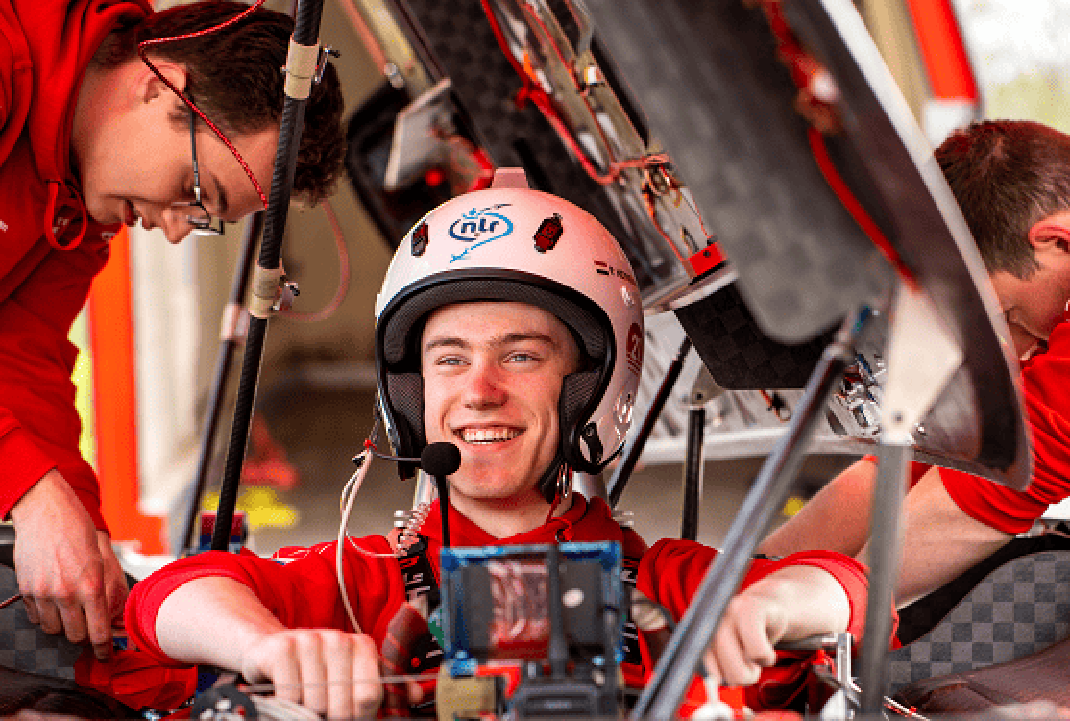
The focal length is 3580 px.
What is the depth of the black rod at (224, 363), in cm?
369.2
